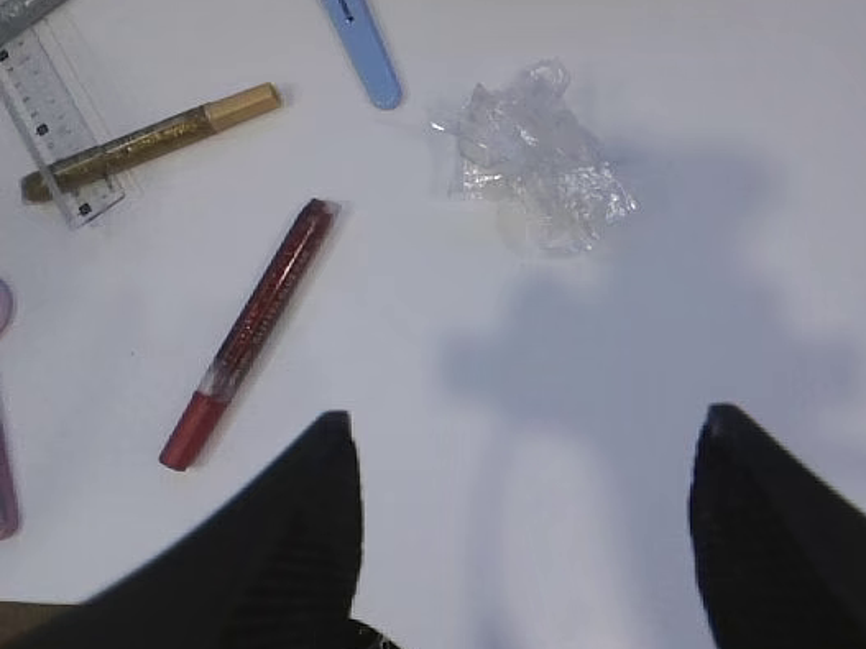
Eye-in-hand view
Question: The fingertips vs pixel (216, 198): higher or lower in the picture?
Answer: lower

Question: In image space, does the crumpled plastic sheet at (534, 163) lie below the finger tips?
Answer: no

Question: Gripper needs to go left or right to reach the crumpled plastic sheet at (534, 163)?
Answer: right

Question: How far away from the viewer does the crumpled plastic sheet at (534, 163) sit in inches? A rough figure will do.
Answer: 14 inches

